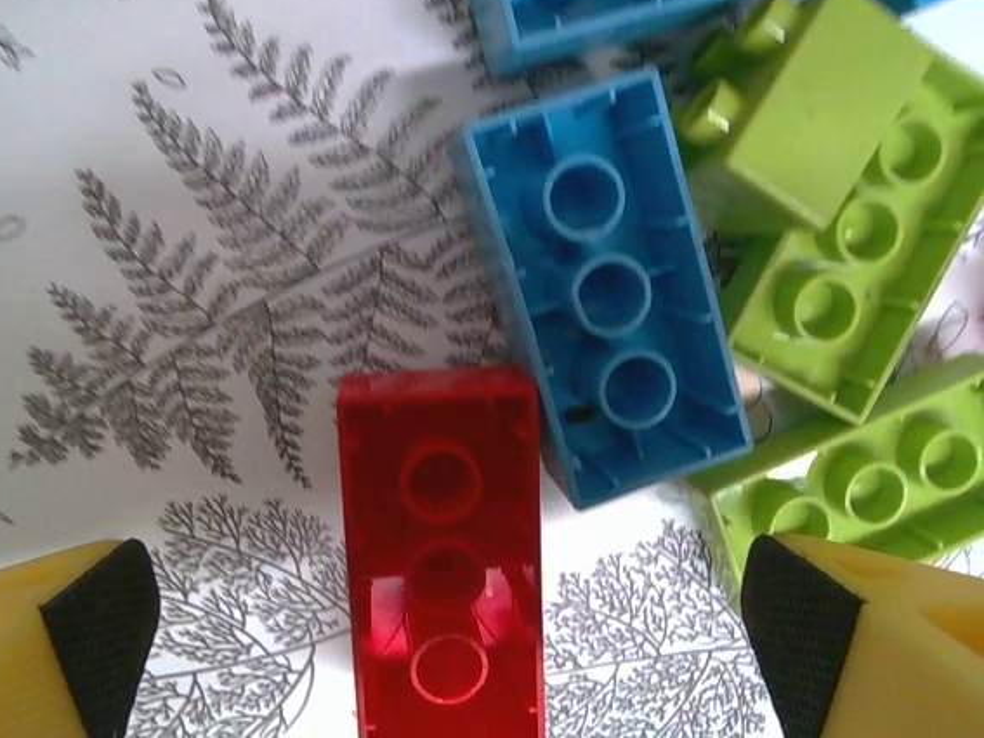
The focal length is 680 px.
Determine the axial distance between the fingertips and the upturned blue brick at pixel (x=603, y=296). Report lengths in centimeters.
3.4

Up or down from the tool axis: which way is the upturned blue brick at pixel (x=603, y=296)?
up

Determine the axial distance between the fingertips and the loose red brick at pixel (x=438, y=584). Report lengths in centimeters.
1.1

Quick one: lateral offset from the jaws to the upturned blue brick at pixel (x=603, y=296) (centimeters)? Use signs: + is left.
-2.6

